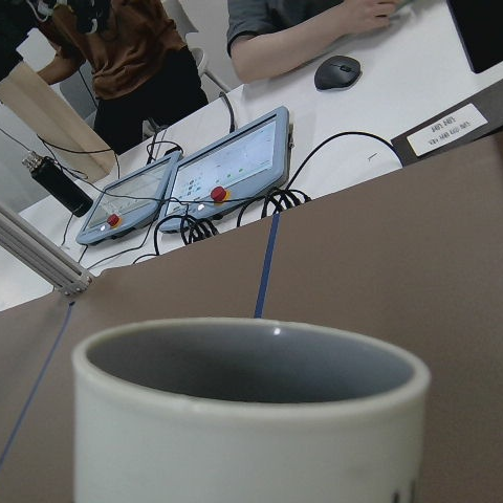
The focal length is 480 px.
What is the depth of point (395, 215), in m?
0.497
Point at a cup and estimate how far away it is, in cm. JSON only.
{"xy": [201, 409], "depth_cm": 8.4}
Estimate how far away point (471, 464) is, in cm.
31.5
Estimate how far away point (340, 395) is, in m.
0.141
